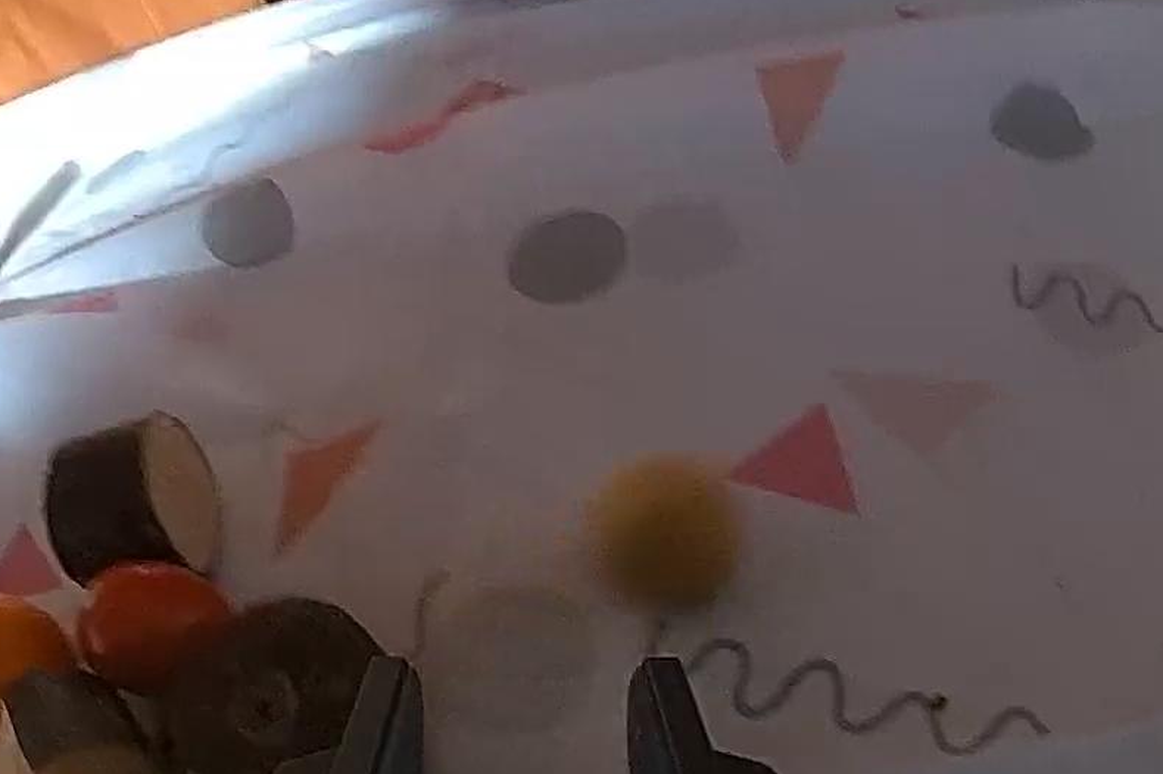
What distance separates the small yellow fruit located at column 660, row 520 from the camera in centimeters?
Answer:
~16.4 centimeters
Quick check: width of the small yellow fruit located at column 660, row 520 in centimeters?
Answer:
~2.8 centimeters
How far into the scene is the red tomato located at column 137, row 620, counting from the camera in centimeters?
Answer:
~15.4 centimeters
